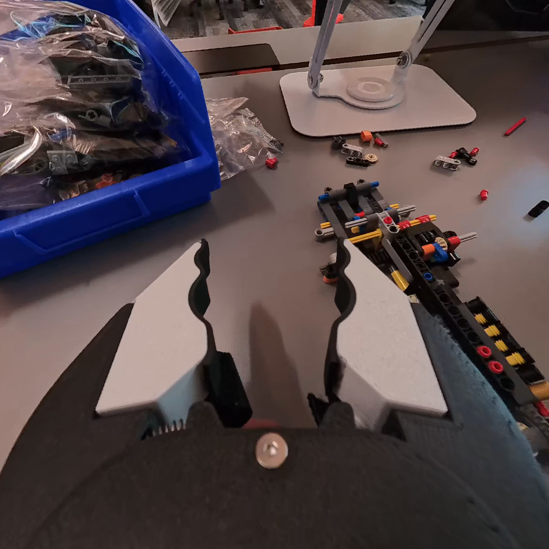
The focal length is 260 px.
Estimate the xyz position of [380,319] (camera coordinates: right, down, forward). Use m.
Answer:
(0.034, 0.014, 0.084)

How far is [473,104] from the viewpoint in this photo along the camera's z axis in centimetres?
33.4

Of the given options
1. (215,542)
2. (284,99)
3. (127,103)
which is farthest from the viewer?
(284,99)

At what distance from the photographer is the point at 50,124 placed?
0.179 m

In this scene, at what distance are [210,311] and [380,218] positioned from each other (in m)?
0.140

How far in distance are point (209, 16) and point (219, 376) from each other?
407.2 cm

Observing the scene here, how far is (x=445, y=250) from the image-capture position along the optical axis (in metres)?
0.183

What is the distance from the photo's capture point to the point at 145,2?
138.2 cm

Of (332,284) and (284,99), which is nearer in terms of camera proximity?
(332,284)

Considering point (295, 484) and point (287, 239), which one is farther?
point (287, 239)

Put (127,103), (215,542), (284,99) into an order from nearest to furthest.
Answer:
1. (215,542)
2. (127,103)
3. (284,99)

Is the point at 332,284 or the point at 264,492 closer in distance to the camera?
the point at 264,492

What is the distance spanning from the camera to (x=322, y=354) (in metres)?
0.173

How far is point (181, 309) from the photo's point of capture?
0.087 meters

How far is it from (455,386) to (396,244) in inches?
5.10

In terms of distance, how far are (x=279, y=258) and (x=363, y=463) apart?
0.172m

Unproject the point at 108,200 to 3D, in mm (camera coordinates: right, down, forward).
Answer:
(-115, -52, 181)

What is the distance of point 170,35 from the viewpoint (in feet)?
8.569

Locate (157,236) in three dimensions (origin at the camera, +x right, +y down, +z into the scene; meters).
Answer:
(-0.102, -0.033, 0.228)

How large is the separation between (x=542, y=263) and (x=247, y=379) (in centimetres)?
24.2

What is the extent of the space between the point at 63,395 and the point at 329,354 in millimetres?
67

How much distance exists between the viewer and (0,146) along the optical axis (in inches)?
6.74

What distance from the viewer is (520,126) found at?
12.00 inches
